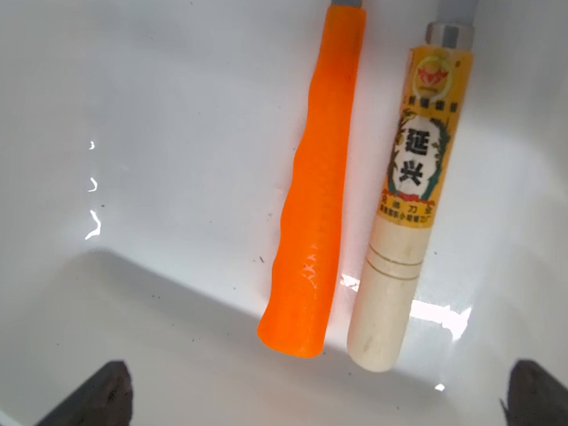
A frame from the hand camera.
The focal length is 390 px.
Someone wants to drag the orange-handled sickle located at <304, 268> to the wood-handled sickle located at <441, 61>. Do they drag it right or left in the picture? Right.
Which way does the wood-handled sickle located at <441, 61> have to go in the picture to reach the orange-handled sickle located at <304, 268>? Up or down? Down.
